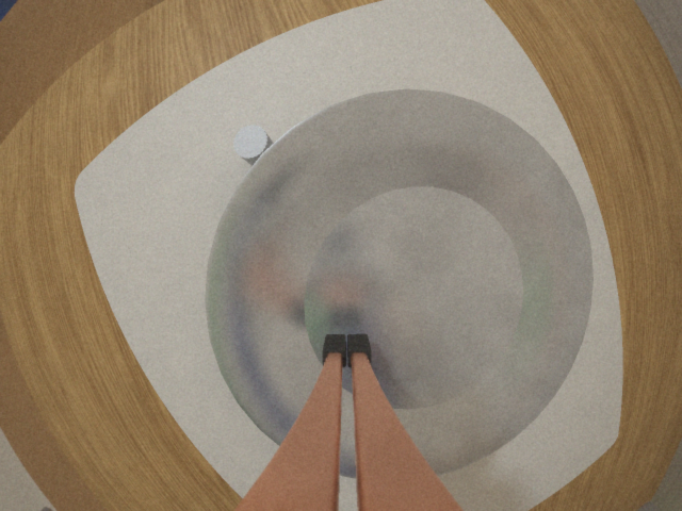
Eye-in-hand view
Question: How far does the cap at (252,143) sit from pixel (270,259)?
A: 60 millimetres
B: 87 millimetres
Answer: A

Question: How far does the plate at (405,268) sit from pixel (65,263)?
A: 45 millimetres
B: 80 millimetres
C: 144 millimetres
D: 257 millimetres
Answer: D

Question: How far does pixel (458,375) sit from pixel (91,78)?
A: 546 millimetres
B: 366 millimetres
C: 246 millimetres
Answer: B

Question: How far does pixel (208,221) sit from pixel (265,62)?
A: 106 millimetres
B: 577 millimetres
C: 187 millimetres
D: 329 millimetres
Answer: A

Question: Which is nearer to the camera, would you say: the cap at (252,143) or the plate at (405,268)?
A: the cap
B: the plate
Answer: A

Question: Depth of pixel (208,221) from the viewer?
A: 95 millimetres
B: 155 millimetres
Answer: B

